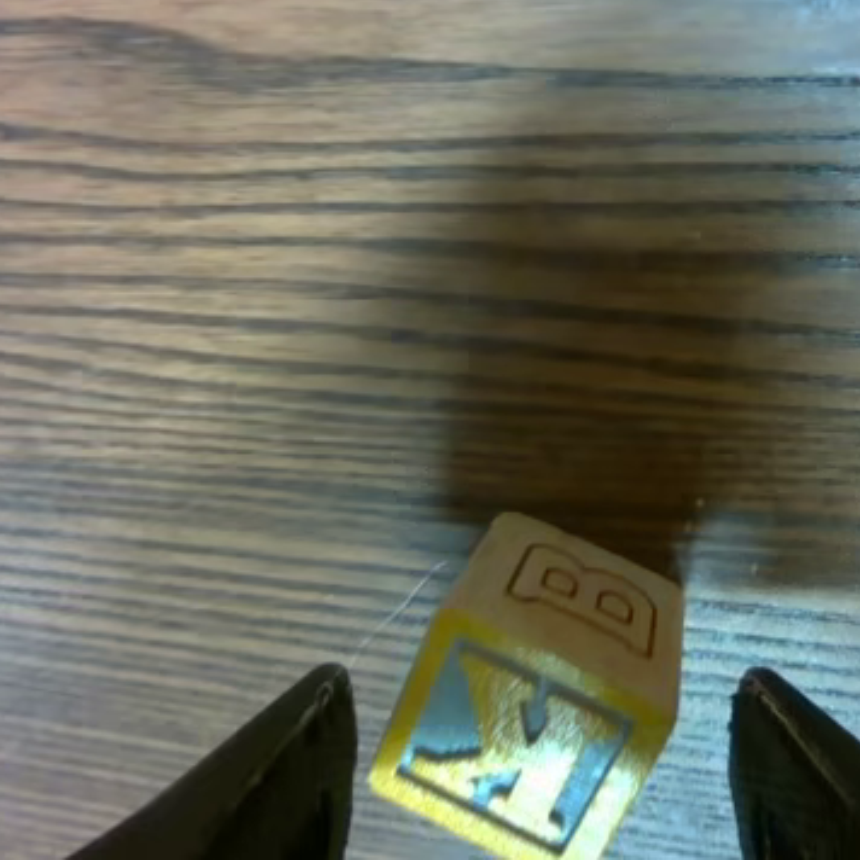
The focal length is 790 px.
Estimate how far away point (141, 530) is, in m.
0.131
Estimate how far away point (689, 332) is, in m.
0.105
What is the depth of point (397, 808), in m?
0.136
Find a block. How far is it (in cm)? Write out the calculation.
Pixel: (532, 718)
Edge pixels: (424, 644), (657, 750)
Apparent size = √((657 − 424)² + (750 − 644)²) = 256 px
Actual size ≈ 2.9 cm
Distance from the camera = focal length × actual size ÷ apparent size = 790 × 2.9 ÷ 256 = 8.9 cm
